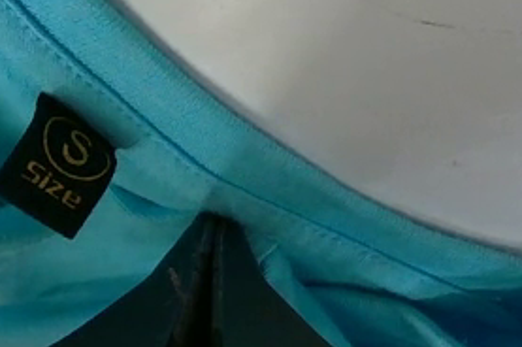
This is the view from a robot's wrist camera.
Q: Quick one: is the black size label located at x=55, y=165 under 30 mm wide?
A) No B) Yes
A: B
